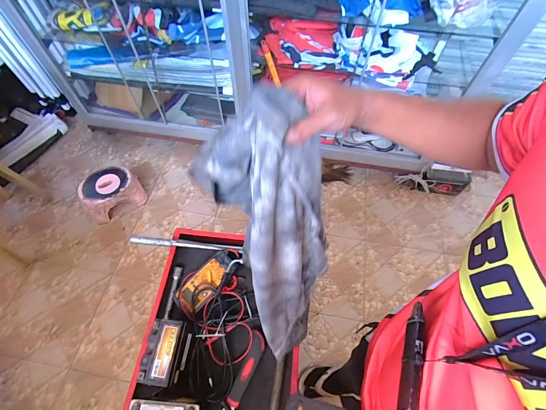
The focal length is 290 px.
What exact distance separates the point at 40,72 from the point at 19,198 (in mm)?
736

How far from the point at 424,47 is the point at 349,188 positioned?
2.534ft

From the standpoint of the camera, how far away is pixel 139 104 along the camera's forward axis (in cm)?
160.1

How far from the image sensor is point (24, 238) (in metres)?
1.47

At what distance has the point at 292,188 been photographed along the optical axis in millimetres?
354

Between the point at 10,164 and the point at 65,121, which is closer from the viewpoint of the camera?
the point at 10,164

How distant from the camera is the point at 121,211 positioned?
1.58 meters

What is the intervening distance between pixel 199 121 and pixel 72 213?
861 millimetres

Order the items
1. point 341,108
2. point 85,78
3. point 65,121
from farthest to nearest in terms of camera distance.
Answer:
point 65,121, point 85,78, point 341,108

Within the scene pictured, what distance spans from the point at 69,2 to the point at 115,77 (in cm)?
33.4

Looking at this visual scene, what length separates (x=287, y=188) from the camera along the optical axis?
0.35m

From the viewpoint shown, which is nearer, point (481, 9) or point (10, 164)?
point (481, 9)

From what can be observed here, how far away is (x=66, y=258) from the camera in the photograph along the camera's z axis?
144.6 cm

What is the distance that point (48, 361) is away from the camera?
1.22 metres

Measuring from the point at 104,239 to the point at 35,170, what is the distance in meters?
0.70

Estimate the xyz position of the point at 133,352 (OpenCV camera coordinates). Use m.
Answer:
(-0.605, 0.642, 1.246)

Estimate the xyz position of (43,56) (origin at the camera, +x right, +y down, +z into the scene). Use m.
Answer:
(-1.097, -0.710, 1.374)

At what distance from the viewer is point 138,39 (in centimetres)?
129.9

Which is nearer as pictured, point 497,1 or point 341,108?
point 341,108

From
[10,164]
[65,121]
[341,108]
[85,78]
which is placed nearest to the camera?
[341,108]

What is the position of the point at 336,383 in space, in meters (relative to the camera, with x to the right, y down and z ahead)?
(0.251, 0.707, 1.137)

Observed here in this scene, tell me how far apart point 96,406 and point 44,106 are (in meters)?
1.78

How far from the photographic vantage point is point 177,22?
4.247ft
